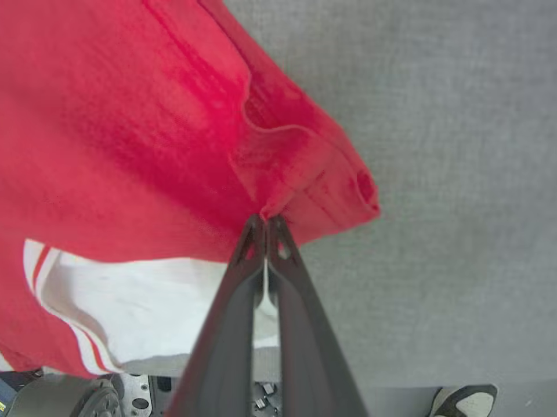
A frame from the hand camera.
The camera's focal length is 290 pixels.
How far back from the surface at (525,22) is the surface at (0,341) along the optical axis? ~39 mm.
How far apart, point to point, are the surface at (0,341) and the surface at (39,95)? ~149 mm.
Which is closest to the camera between the surface at (39,95) and the surface at (46,360)? The surface at (39,95).
Please identify which of the surface at (185,308) and the surface at (528,341) is nearest the camera. The surface at (185,308).
Along the viewing direction, how far away is the surface at (362,294)? ~150 mm.
What is the direct line distance between the surface at (362,294) and the surface at (185,308)? ~90 mm.
